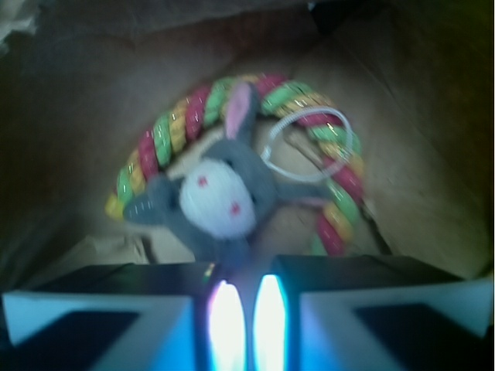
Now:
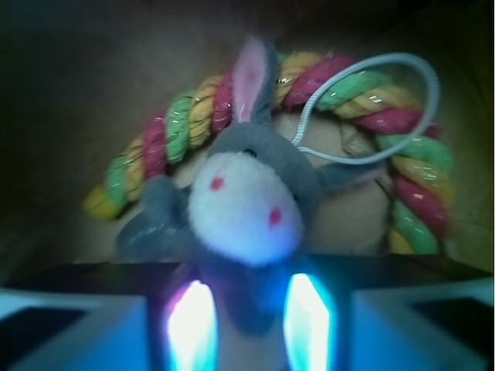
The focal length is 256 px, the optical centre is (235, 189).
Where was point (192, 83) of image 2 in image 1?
[169, 103]
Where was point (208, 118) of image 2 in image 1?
[183, 130]
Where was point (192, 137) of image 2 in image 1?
[172, 142]
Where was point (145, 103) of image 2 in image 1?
[134, 120]
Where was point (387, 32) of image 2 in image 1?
[311, 50]
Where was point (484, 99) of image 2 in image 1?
[392, 92]
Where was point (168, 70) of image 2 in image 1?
[150, 95]
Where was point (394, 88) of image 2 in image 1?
[312, 95]
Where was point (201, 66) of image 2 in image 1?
[174, 90]
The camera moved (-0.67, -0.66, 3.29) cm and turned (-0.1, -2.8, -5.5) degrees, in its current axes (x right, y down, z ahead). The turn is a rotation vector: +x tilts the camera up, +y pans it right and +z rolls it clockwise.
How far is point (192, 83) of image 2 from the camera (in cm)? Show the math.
Same point in image 1: (169, 103)
Lens distortion: small
With the camera's turn undone = (169, 103) rotated by (0.1, 2.8, 5.5) degrees = (191, 98)
Parallax in y = 98 - 83 = 15 px
Pixels from centre = 98 - 189 = -91 px
Depth = (focal length * move down - pixels from centre * move ahead) / parallax = (256 * (-0.66) - (-91) * 3.29) / 15 = (-168.96 - (-299.39)) / 15 = 130.43 / 15 = 8.7 cm
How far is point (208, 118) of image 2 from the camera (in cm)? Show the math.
Same point in image 1: (183, 130)
Lens distortion: small
With the camera's turn undone = (183, 130) rotated by (0.1, 2.8, 5.5) degrees = (202, 126)
Parallax in y = 126 - 118 = 8 px, too small to triangulate
Estimated depth: about 8.9 cm
